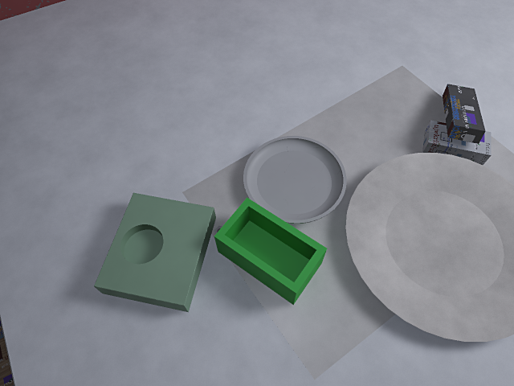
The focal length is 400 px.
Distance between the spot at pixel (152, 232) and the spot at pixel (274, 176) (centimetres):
18.6
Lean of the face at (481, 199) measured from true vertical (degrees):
73
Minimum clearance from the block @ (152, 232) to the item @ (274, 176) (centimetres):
5.0
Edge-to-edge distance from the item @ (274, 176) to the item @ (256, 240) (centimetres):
0.9
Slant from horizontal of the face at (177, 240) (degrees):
0
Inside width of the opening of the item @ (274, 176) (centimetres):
13.6
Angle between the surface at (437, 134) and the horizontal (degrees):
0
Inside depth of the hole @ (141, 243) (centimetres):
1.6
